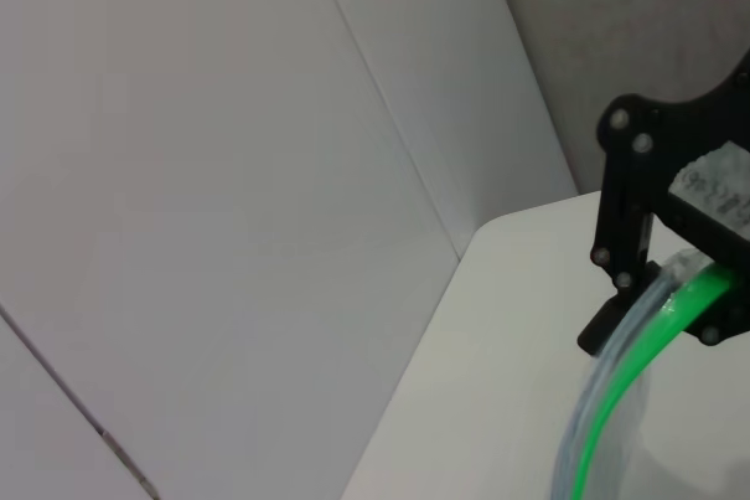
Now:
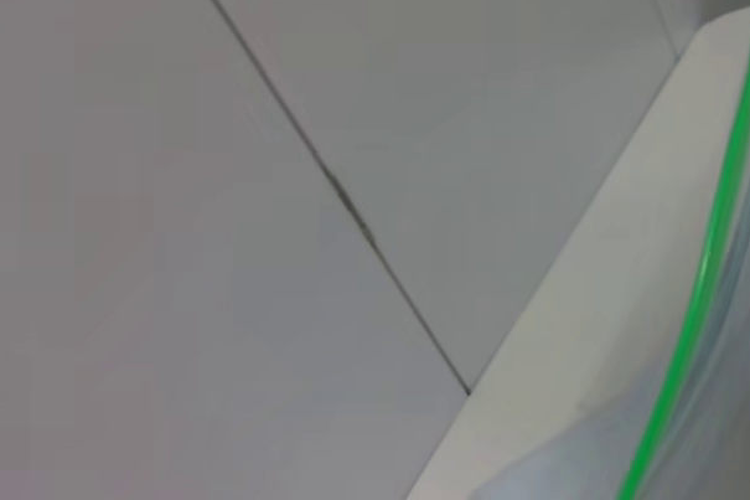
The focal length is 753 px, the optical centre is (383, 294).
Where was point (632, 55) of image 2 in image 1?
[416, 263]
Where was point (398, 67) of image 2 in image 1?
[180, 311]
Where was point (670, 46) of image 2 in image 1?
[450, 250]
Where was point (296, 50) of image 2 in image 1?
[64, 312]
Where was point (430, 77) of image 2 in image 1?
[215, 315]
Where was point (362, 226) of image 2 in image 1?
[141, 480]
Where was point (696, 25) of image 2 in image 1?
[473, 229]
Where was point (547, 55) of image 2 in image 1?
[334, 275]
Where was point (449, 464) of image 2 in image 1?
out of view
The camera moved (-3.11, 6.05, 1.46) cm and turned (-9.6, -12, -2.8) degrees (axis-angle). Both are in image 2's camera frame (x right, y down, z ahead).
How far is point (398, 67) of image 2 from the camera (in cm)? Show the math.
Match in image 1: (180, 311)
Lens distortion: small
Without the rotation = (180, 311) rotated by (9.6, 12, 2.8) degrees = (344, 179)
Disparity in y = 179 − 67 = 112 px
Pixels from centre = 179 − 294 = -115 px
Depth = (focal length × move down − pixels from centre × move ahead) / disparity = (753 × 6.05 − (-115) × 1.46) / 112 = (4555.65 − (-167.9)) / 112 = 4723.55 / 112 = 42.2 cm
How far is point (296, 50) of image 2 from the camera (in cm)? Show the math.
Match in image 1: (64, 312)
Lens distortion: small
Without the rotation = (64, 312) rotated by (9.6, 12, 2.8) degrees = (237, 176)
Disparity in y = 176 − 50 = 126 px
Pixels from centre = 176 − 294 = -118 px
Depth = (focal length × move down − pixels from centre × move ahead) / disparity = (753 × 6.05 − (-118) × 1.46) / 126 = (4555.65 − (-172.28)) / 126 = 4727.93 / 126 = 37.5 cm
